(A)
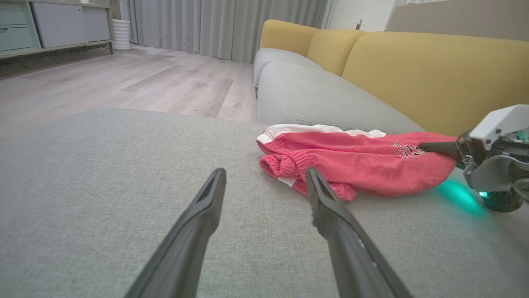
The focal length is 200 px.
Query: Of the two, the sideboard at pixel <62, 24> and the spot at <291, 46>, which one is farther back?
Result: The spot at <291, 46> is deeper.
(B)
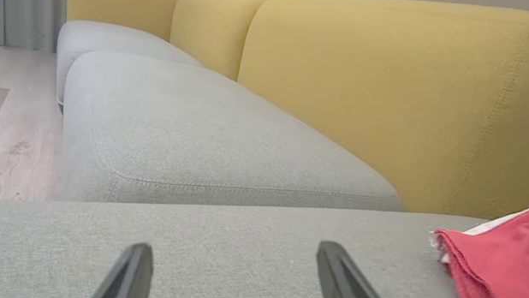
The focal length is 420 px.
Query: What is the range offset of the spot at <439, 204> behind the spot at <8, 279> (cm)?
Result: Around 55.3 cm deeper.
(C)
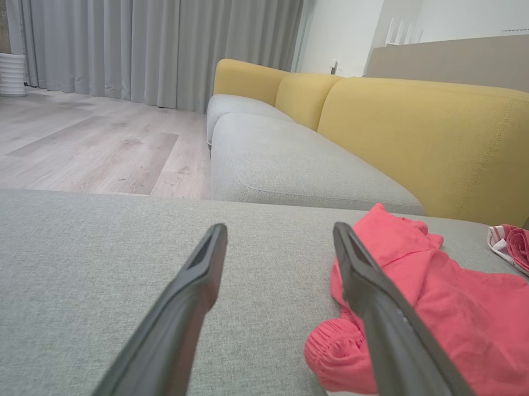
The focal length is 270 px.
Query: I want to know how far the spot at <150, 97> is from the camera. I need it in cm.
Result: Looks like 335.1 cm.
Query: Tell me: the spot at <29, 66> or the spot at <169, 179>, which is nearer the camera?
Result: The spot at <169, 179>, I think.
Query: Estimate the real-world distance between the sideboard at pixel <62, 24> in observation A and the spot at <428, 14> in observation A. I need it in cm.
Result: It comes to 273.0 cm.
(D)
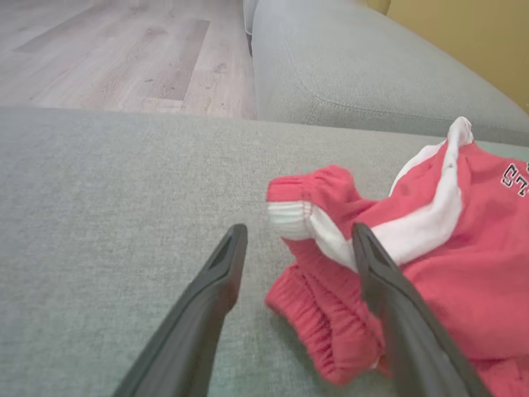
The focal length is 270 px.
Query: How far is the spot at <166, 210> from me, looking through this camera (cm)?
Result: It's about 16.1 cm away.
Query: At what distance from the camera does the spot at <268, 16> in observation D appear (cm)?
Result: 89.1 cm.
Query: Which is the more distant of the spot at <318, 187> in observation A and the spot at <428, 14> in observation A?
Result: That would be the spot at <428, 14> in observation A.
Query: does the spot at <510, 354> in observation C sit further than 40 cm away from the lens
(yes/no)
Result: no
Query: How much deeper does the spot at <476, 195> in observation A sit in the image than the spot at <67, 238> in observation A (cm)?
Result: My estimate is 11.5 cm.
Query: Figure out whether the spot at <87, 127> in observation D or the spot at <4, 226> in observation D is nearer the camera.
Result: The spot at <4, 226> in observation D is nearer.
